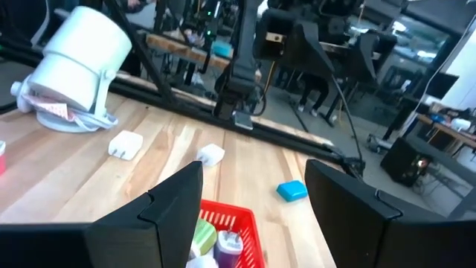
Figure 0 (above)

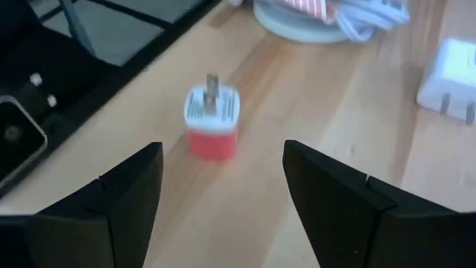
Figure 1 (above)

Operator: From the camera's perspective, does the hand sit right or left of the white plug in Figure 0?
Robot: Right
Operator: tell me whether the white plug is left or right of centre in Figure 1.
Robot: Right
